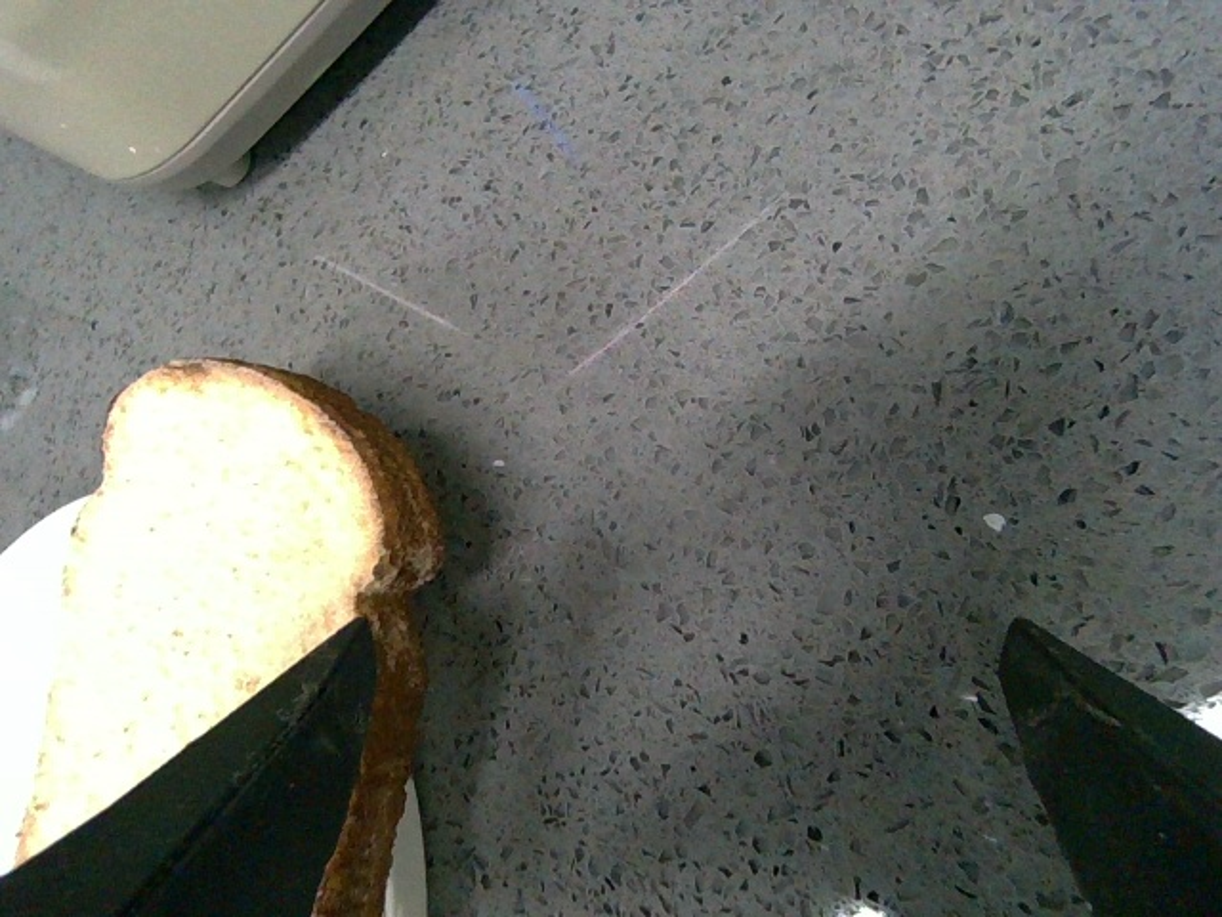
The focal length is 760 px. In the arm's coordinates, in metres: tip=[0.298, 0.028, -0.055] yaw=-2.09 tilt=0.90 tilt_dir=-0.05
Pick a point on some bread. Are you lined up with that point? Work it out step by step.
Bread: at (256, 516)
Going straight down, the gripper lands at: (755, 643)
Gap right in the picture ≈ -0.080 m
Gap up in the picture ≈ 0.022 m
Picture right, in the arm's axes = (cos(yaw), sin(yaw)) = (cos(-2.09), sin(-2.09)) = (-0.496, -0.868)
Picture up, in the arm's axes = (-sin(yaw), cos(yaw)) = (0.868, -0.496)
Move = gap right · picture right + gap up · picture up = -0.080 · (-0.496, -0.868) + 0.022 · (0.868, -0.496) = (0.059, 0.059) m
New position = tip + move = (0.298, 0.028) + (0.059, 0.059) = (0.357, 0.087) m
Distance to move = √(0.059² + 0.059²) = 0.083 m
Lined up (within 0.02 m)? 0.083 ≥ 0.02, so no
